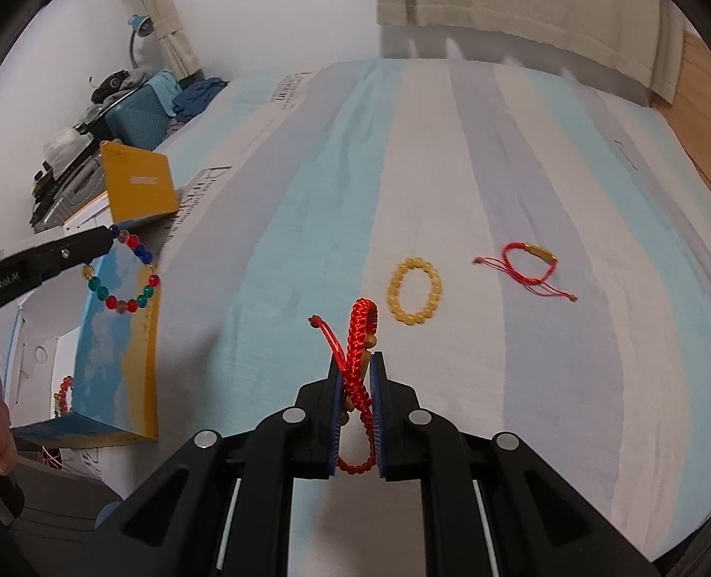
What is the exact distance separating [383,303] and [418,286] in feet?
0.132

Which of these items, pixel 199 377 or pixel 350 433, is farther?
pixel 199 377

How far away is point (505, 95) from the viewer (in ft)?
1.870

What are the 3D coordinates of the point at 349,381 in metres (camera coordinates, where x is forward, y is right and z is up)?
(0.101, -0.002, -0.034)

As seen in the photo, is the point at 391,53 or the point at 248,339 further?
the point at 391,53

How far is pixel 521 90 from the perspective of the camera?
578 mm

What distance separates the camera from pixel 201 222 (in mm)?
413

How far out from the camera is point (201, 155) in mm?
606

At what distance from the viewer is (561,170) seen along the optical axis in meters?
0.387

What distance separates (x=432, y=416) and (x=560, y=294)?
0.270m

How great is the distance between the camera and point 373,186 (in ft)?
1.316

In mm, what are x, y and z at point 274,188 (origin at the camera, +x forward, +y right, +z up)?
(435, -134, 165)

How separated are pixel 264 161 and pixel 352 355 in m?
0.515

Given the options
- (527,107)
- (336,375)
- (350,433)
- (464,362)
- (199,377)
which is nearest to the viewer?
(336,375)

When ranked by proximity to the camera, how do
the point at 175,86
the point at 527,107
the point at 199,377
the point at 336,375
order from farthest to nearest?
1. the point at 175,86
2. the point at 527,107
3. the point at 199,377
4. the point at 336,375

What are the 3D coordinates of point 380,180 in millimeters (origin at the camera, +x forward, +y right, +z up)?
(409, 38, 165)

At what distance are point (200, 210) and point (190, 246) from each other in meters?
0.096

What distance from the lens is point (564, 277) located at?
0.868 ft

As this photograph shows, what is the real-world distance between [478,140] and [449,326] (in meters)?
0.405

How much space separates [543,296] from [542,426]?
137 mm

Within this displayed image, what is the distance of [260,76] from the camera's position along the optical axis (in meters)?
0.847

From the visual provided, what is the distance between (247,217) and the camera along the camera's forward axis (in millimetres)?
398

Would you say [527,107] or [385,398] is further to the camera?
[527,107]
